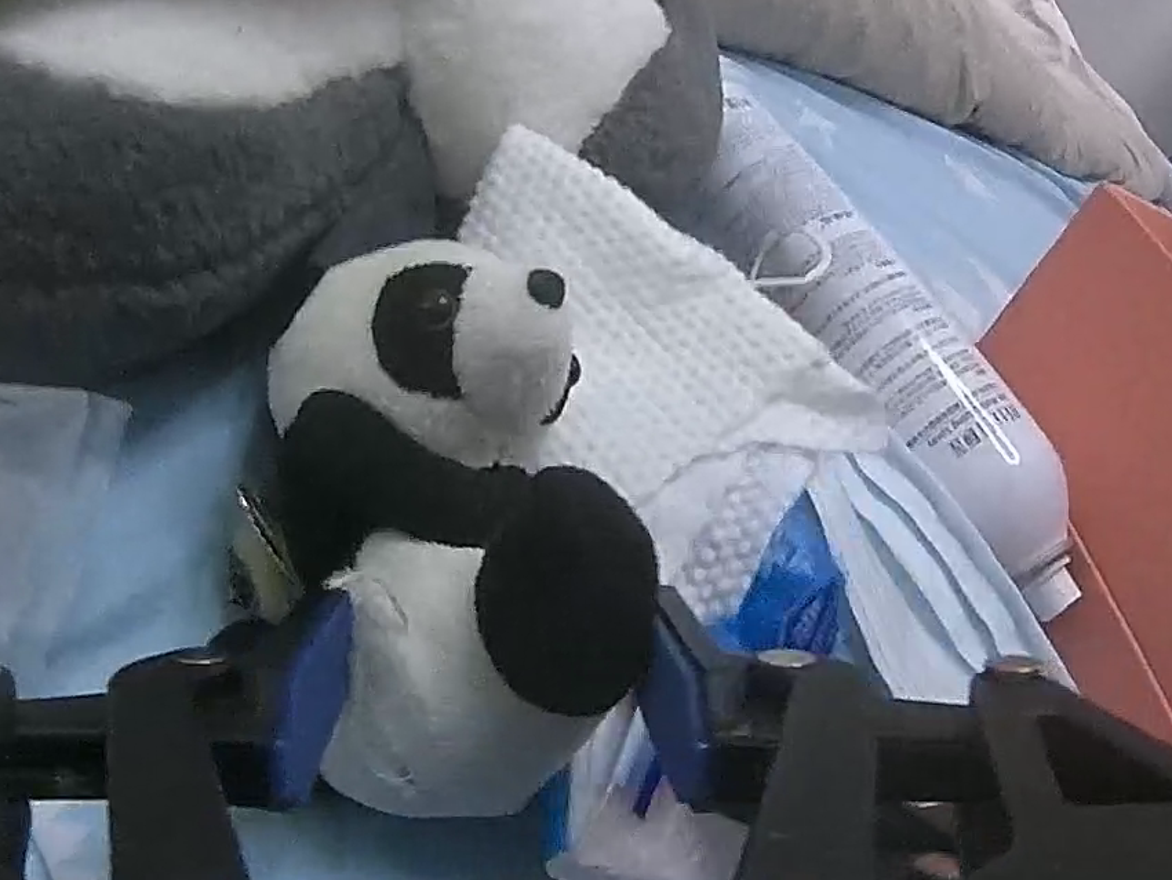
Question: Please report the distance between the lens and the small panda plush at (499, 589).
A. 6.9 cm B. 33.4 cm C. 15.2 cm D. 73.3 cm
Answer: C

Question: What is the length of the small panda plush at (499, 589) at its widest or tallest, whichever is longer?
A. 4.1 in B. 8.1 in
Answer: A

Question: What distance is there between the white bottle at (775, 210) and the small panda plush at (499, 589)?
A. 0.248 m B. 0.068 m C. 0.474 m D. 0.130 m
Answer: A

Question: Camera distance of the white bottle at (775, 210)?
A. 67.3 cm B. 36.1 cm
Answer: B

